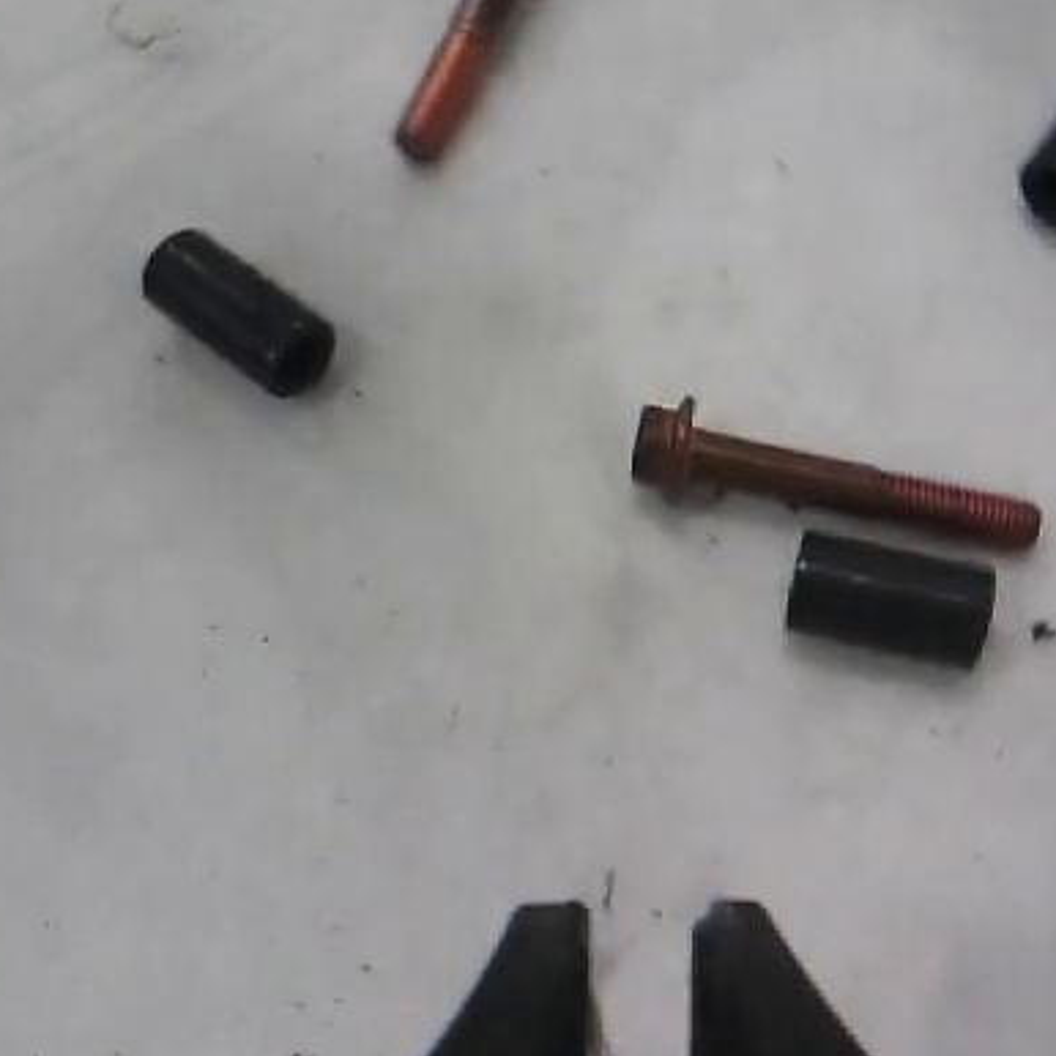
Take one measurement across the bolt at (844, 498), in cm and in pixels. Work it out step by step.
Real size ≈ 7.3 cm
Edges: (637, 435), (1021, 552)
Apparent size = √((1021 - 637)² + (552 - 435)²) = 401 px
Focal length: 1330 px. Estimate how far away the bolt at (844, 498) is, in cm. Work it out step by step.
Depth = focal length · real size / apparent size = 1330 · 7.3 / 401 = 24.2 cm
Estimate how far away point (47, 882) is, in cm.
22.9
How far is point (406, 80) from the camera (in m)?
0.269
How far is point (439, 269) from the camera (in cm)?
25.8
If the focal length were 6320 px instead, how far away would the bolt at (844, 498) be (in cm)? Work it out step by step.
Depth = focal length · real size / apparent size = 6320 · 7.3 / 401 = 115.1 cm
